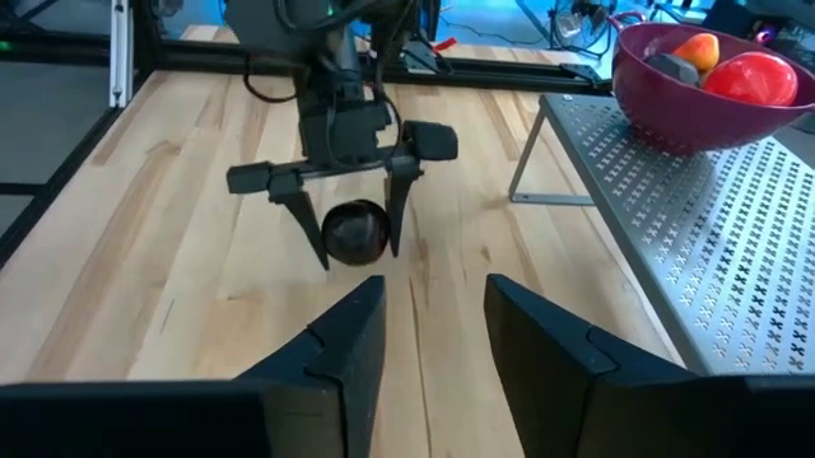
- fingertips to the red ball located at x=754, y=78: right by 23.6 centimetres / up by 5.4 centimetres / forward by 21.2 centimetres
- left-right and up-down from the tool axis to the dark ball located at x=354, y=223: left by 5.1 centimetres / down by 5.7 centimetres
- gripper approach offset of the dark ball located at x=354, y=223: 21.8 centimetres
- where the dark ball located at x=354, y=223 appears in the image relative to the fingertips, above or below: above
